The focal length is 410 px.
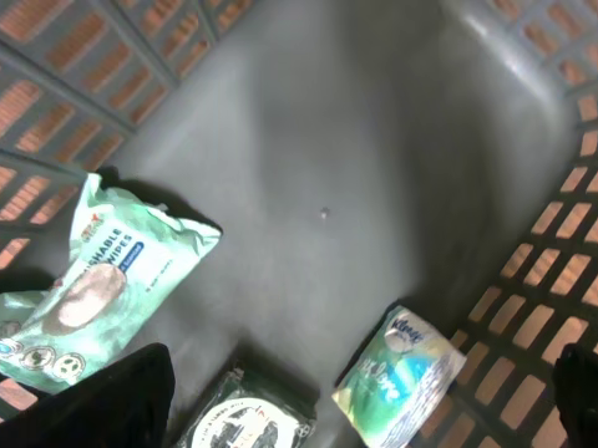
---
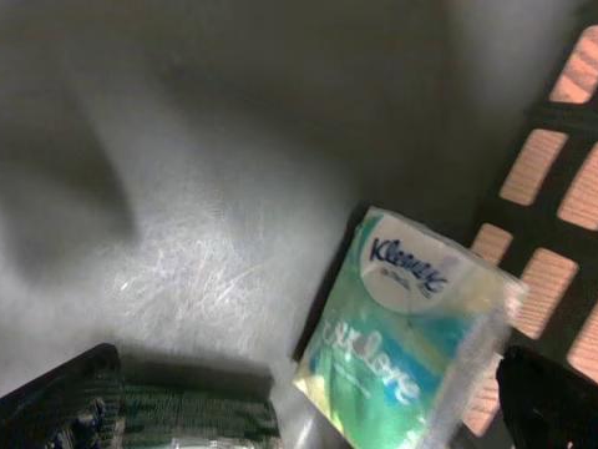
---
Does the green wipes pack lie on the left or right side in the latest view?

right

